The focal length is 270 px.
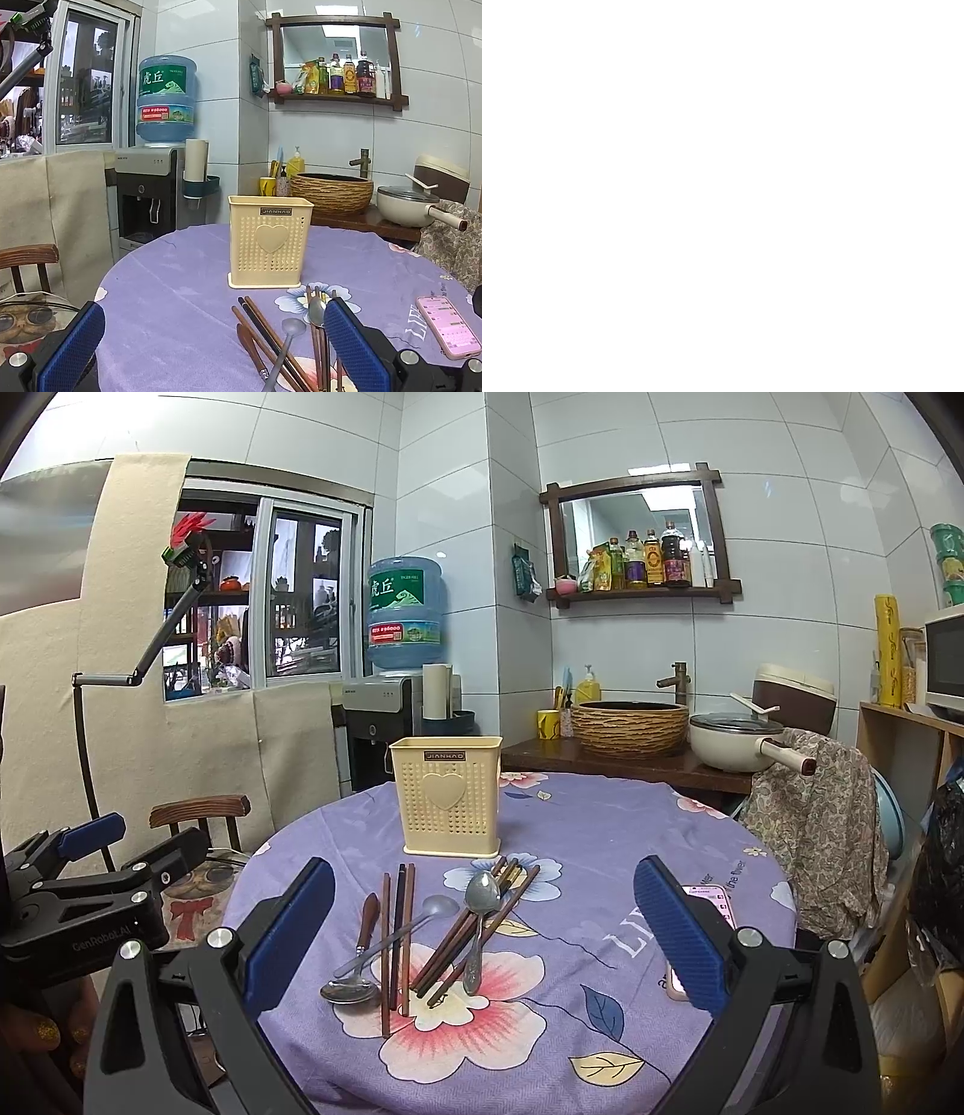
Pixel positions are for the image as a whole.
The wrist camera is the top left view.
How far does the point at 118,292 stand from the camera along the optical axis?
414 millimetres

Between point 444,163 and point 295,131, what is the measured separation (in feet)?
2.665

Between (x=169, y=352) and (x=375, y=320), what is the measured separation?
0.306 meters

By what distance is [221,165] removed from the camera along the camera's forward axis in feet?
4.059

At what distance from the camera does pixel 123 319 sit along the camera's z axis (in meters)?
0.339

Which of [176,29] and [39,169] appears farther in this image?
[176,29]

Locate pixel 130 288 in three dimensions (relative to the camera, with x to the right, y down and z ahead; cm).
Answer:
(-19.3, 16.0, 43.1)

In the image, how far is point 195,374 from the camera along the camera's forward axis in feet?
0.827

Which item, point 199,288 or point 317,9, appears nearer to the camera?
point 199,288

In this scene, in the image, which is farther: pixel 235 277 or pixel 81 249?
pixel 81 249

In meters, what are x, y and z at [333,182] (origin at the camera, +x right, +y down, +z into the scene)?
(0.360, -0.059, 1.016)

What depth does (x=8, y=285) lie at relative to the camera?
2.184ft

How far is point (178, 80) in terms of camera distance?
3.435ft

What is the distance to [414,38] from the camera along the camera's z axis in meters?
1.106

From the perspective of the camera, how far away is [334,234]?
2.573 feet

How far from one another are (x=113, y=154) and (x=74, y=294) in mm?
643

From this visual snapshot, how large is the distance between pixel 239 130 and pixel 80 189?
722 millimetres
